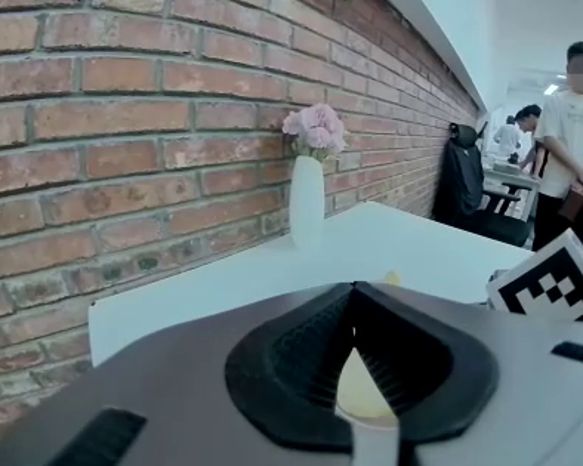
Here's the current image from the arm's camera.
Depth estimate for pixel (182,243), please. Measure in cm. 40.5 cm from the camera.
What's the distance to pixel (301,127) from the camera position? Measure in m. Around 0.385 m.
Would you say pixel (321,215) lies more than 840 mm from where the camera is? No.
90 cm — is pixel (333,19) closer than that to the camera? Yes.
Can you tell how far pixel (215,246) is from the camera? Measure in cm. The depth is 45.0 cm.
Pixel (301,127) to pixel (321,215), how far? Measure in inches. Close to 7.4 in.
